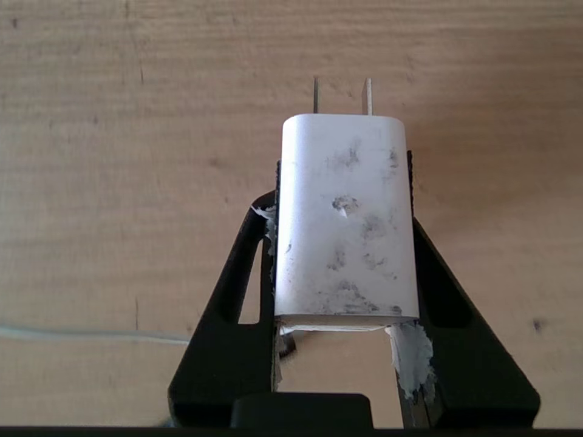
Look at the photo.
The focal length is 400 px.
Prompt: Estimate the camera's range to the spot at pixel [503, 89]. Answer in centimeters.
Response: Roughly 14.6 cm from the viewpoint.

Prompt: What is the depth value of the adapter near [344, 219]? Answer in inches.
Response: 3.6 in from the camera.

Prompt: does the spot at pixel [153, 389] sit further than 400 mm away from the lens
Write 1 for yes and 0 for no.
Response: 0

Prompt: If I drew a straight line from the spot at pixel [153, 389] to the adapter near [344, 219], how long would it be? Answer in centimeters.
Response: It's about 14.1 cm.

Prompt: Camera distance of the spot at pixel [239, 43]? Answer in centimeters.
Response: Its depth is about 13.4 cm.

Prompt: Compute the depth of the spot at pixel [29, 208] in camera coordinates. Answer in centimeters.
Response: 14.8 cm, roughly.

